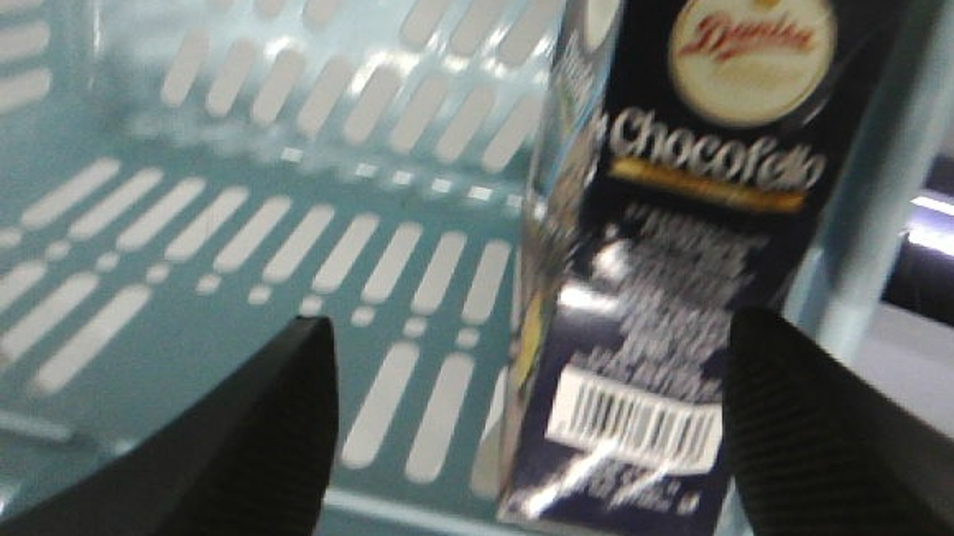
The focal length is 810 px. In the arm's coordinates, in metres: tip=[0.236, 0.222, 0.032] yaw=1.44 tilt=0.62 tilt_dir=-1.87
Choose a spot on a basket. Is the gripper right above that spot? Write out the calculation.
Basket: pixel (280, 13)
Going straight down, the gripper lands at: (602, 316)
Gap right in the picture: about -0.172 m
Gap up in the picture: about 0.035 m
Picture right, in the arm's axes = (cos(yaw), sin(yaw)) = (cos(1.44), sin(1.44)) = (0.130, 0.991)
Picture up, in the arm's axes = (-sin(yaw), cos(yaw)) = (-0.991, 0.130)
Move = gap right * picture right + gap up * picture up = -0.172 * (0.130, 0.991) + 0.035 * (-0.991, 0.130) = (-0.057, -0.166) m
New position = tip + move = (0.236, 0.222) + (-0.057, -0.166) = (0.179, 0.056) m
Length of the move = sqrt((-0.057)^2 + (-0.166)^2) = 0.176 m
Lined up (within 0.02 m)? 0.176 >= 0.02, so no
